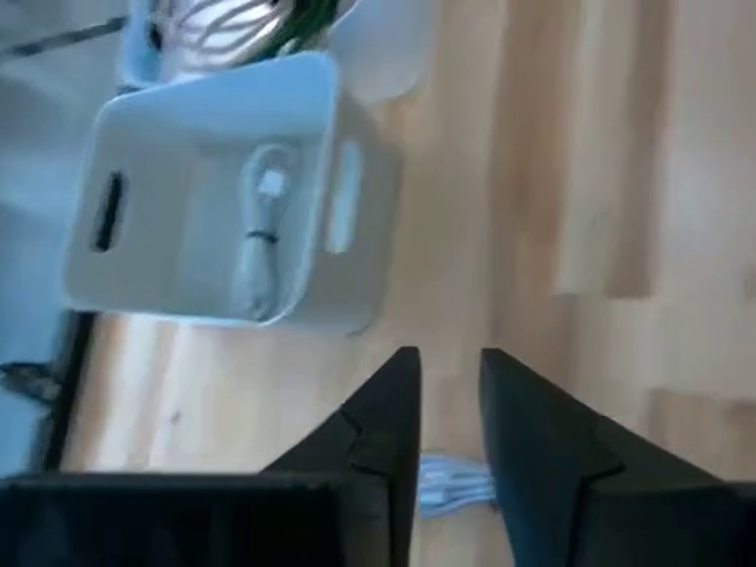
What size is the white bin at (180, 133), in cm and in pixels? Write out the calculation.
Actual size ≈ 16.3 cm
Edge pixels: (221, 324), (249, 67)
Apparent size = √((249 - 221)² + (324 - 67)²) = 259 px
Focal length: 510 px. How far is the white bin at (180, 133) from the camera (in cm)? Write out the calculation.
Distance from the camera = focal length · actual size / apparent size = 510 · 16.3 / 259 = 32.1 cm
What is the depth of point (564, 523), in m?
0.058
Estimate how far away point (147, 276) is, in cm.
35.8
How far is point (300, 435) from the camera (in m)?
0.307
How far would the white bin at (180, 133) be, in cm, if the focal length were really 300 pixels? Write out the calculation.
Distance from the camera = focal length · actual size / apparent size = 300 · 16.3 / 259 = 18.9 cm
